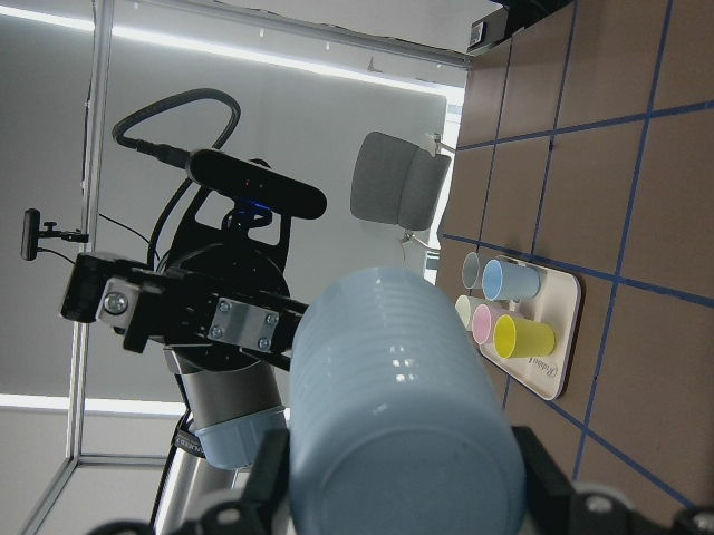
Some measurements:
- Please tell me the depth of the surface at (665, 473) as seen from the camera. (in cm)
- The camera is 65 centimeters from the surface at (665, 473).
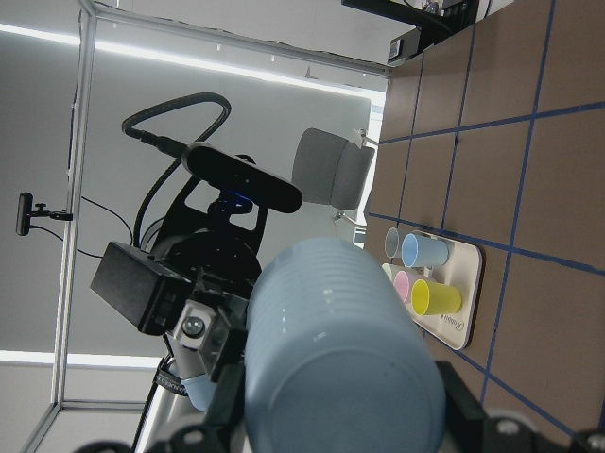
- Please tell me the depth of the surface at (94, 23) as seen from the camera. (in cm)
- The camera is 121 centimeters from the surface at (94, 23).
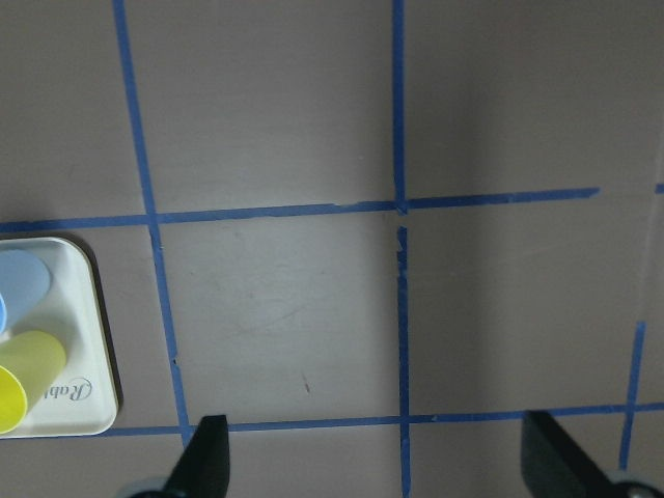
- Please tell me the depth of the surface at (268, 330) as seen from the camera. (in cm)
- The camera is 50 centimeters from the surface at (268, 330).
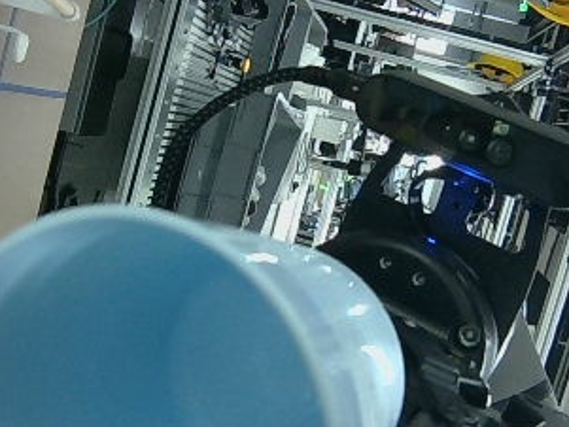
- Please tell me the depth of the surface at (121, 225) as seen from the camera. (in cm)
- The camera is 16 centimeters from the surface at (121, 225).
